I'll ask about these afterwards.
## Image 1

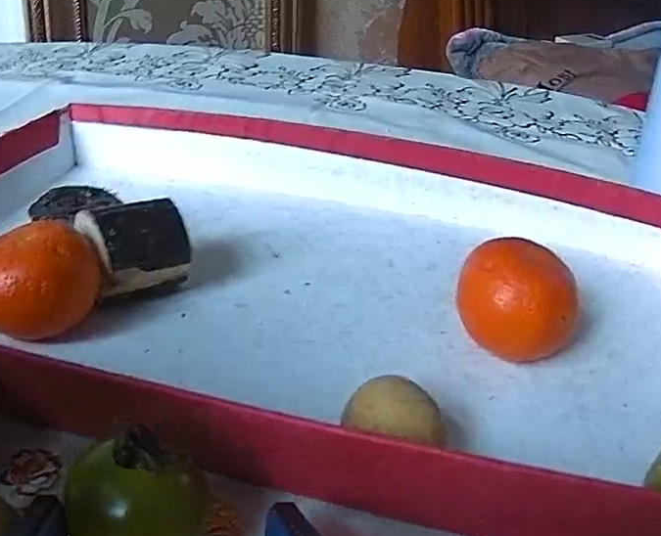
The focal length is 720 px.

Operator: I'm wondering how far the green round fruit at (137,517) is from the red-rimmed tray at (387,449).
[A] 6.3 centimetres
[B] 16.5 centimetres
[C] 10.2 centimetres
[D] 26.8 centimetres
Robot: [A] 6.3 centimetres
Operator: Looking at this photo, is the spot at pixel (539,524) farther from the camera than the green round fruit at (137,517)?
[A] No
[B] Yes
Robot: [B] Yes
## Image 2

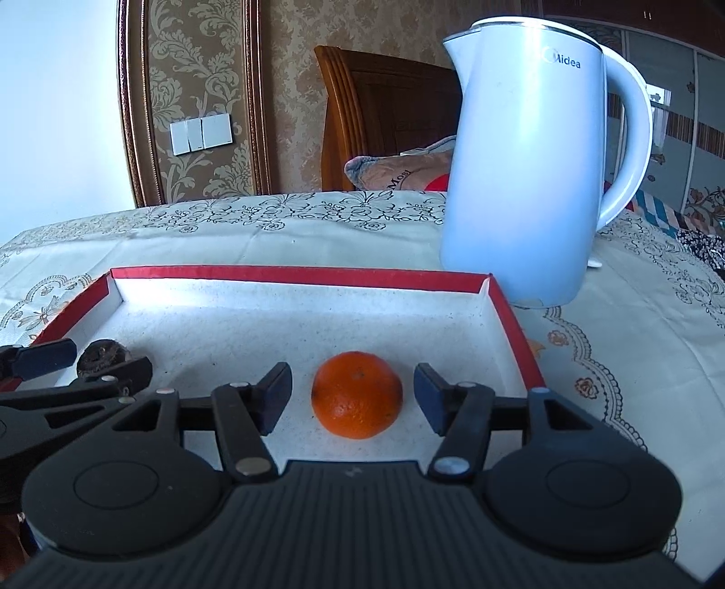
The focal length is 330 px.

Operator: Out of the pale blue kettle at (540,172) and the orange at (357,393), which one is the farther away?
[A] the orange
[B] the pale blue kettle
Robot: [B] the pale blue kettle
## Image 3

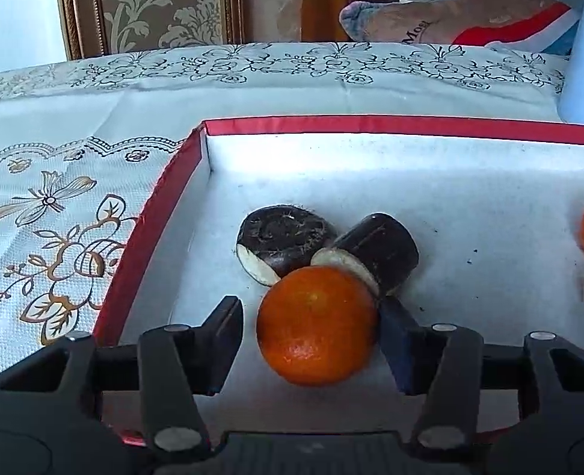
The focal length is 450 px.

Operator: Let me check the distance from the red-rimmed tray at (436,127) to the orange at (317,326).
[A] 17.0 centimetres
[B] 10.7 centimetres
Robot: [A] 17.0 centimetres
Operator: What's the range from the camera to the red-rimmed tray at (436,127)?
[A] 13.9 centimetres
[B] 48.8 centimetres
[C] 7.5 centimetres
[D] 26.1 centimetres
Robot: [D] 26.1 centimetres
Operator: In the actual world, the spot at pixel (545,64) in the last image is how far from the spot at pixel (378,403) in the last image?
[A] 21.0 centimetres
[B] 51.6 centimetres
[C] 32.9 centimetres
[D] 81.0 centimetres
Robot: [B] 51.6 centimetres
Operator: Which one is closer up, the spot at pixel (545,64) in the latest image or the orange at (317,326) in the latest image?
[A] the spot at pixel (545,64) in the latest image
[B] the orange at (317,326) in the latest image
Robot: [B] the orange at (317,326) in the latest image
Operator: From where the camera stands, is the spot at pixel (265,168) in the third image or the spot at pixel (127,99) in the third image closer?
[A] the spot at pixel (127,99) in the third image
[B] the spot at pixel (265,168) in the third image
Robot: [B] the spot at pixel (265,168) in the third image
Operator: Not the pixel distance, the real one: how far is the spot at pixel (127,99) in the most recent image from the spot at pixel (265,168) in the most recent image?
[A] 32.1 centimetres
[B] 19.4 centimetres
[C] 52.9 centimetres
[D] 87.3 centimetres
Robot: [B] 19.4 centimetres
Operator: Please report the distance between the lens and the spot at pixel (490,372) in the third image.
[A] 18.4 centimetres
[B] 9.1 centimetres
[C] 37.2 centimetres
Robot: [B] 9.1 centimetres
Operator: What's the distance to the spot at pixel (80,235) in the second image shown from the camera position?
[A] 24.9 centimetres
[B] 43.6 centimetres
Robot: [B] 43.6 centimetres
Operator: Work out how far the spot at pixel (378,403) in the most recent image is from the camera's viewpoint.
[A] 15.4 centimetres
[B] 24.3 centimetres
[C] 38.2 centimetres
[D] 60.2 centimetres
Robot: [A] 15.4 centimetres
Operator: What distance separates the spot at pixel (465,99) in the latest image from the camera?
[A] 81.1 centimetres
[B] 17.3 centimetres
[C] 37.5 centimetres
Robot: [C] 37.5 centimetres
